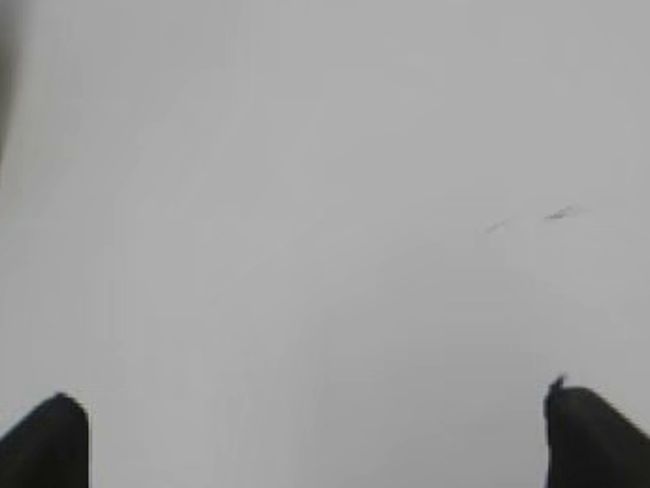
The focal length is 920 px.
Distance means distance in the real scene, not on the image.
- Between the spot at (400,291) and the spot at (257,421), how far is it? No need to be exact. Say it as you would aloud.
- eight centimetres
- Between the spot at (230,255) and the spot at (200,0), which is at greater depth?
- the spot at (200,0)
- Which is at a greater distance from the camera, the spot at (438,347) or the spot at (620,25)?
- the spot at (620,25)
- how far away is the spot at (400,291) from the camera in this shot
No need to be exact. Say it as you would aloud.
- thirty-nine centimetres
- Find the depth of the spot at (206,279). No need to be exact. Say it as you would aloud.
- forty centimetres
